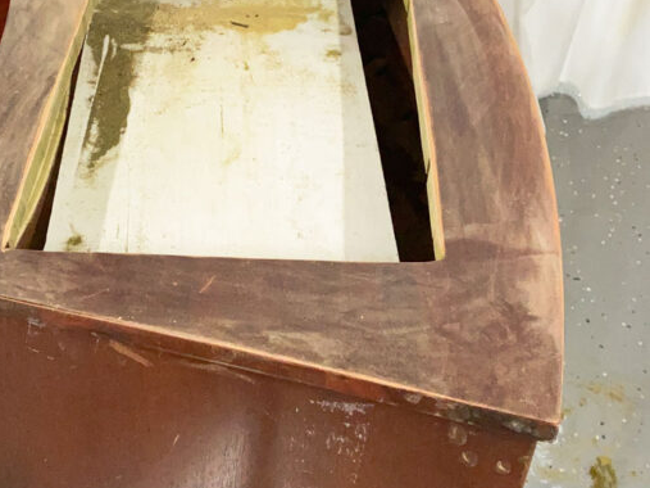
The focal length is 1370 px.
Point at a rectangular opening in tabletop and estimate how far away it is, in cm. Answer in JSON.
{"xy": [233, 118], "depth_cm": 135.6}
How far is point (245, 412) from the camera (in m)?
1.101
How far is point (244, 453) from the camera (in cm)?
113.1
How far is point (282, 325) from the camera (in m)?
1.063
